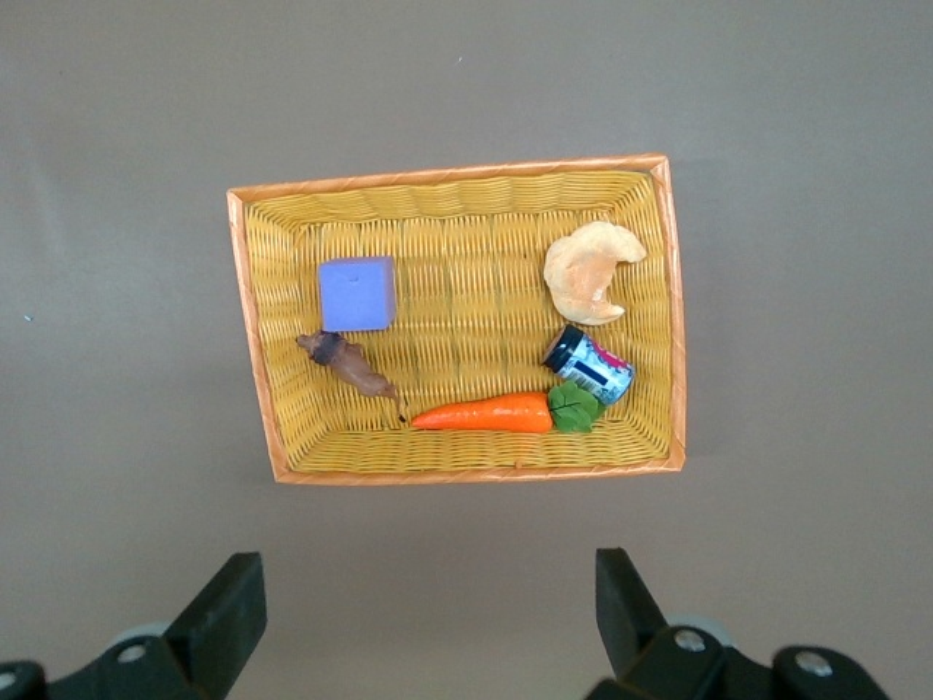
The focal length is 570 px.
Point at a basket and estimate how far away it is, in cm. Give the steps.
Location: (468, 234)
Endpoints: (250, 342), (682, 310)
Span in the image = sqrt((682 - 250)^2 + (342 - 310)^2) = 433 px
Actual span: about 38.8 cm
Depth = focal length * actual span / span in the image = 570 * 38.8 / 433 = 51.1 cm
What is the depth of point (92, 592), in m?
0.643
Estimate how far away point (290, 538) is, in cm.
61.5
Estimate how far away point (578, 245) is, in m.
0.503
